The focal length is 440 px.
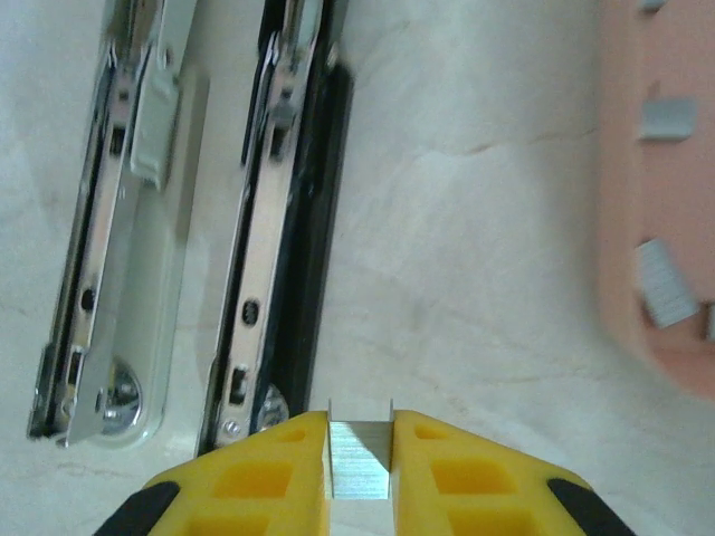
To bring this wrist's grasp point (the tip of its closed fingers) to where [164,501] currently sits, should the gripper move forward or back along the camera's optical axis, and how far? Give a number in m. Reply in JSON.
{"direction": "back", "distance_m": 0.034}

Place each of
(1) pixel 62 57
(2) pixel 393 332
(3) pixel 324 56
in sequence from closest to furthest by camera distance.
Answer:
(3) pixel 324 56, (2) pixel 393 332, (1) pixel 62 57

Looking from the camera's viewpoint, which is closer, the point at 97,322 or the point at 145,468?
the point at 97,322

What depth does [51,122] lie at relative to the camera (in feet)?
0.605

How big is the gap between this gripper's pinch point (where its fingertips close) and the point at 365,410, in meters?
0.070

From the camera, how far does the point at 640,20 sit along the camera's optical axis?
0.486ft

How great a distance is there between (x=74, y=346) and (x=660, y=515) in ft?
0.664

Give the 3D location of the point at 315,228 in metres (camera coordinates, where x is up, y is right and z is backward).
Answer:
(0.014, -0.013, -0.153)

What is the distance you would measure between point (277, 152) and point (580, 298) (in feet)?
0.369

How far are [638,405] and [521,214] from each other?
0.075 metres

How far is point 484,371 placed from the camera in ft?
0.505

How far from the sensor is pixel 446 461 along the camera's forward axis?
7.0 centimetres

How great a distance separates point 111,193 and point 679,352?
0.649ft

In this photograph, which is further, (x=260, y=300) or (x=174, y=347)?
(x=174, y=347)

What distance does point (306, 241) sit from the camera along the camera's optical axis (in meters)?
0.151

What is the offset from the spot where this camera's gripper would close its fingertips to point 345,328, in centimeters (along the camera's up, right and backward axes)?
(1.3, -0.4, -6.9)

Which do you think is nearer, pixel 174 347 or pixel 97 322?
pixel 97 322

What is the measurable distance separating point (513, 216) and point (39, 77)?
203mm

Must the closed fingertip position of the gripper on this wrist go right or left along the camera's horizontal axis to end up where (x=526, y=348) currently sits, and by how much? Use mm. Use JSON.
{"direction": "right", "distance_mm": 59}

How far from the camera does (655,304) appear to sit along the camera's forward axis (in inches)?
5.72

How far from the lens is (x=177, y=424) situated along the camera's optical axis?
17.2 cm

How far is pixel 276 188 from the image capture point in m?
0.140

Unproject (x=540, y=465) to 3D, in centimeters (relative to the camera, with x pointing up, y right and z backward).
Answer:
(-3.0, 2.9, -6.7)

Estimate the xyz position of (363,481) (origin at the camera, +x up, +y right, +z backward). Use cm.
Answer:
(-4.3, 0.2, -8.8)

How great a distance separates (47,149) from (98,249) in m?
0.072

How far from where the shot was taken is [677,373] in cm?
14.4

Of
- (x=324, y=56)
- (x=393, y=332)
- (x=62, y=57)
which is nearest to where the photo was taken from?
(x=324, y=56)
